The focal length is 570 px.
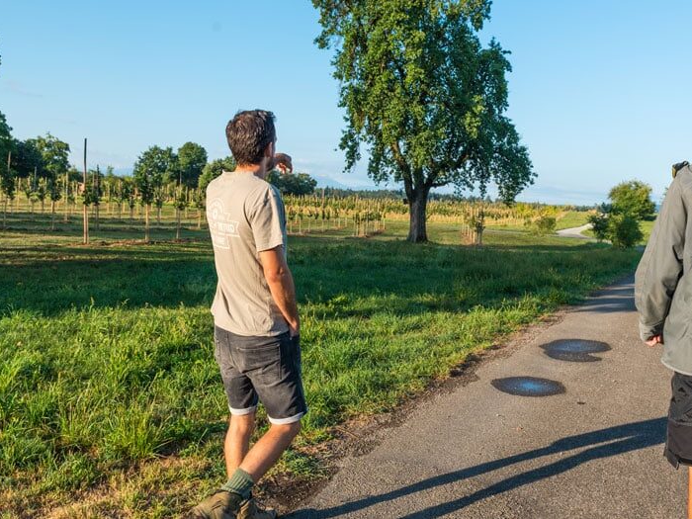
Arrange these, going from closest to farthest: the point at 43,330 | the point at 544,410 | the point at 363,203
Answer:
the point at 544,410
the point at 43,330
the point at 363,203

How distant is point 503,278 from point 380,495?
10359 millimetres

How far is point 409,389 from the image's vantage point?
560 centimetres

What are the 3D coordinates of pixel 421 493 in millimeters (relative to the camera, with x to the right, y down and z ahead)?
(481, 1475, 3578)

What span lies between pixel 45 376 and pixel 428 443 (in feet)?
12.1

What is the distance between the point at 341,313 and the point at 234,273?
238 inches

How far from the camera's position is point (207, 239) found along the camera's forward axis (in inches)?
1148

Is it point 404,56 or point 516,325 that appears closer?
point 516,325

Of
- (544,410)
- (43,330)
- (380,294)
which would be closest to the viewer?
(544,410)

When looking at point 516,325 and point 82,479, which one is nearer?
point 82,479

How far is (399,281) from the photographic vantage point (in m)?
13.4

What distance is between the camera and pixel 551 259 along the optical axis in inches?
701

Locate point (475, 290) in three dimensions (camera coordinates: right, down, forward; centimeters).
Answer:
(266, 62, 1148)

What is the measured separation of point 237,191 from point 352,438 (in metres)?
2.35

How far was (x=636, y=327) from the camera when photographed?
8890 millimetres

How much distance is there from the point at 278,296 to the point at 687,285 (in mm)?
2012

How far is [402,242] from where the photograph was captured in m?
26.7

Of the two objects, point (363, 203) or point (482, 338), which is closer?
point (482, 338)

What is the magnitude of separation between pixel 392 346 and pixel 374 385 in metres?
1.41

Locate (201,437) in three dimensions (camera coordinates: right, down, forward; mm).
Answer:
(-1067, 1323, 4345)

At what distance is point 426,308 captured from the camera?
9.85 meters

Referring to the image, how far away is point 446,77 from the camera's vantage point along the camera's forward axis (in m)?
25.3

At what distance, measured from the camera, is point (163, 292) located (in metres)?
11.2
